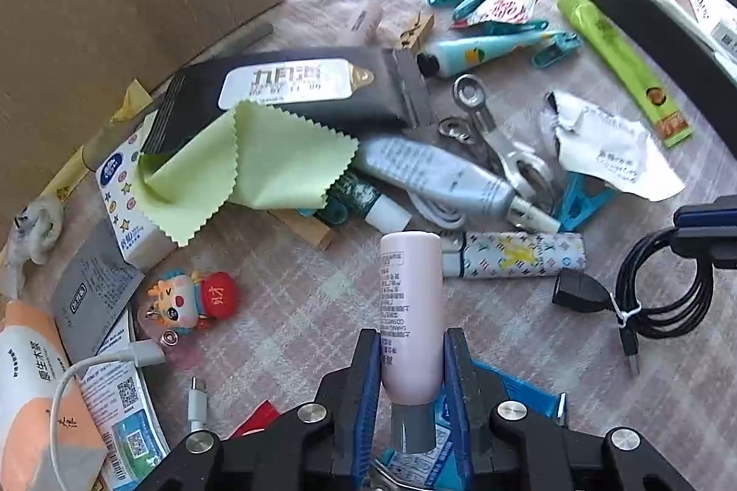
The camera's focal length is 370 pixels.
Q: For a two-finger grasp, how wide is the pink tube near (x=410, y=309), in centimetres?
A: Around 1.9 centimetres across.
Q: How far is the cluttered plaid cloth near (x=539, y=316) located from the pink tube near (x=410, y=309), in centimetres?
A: The distance is about 9.6 centimetres.
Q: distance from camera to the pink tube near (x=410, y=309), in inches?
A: It's roughly 4.4 inches from the lens.
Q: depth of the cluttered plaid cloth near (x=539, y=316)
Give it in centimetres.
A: That's 18.0 centimetres.
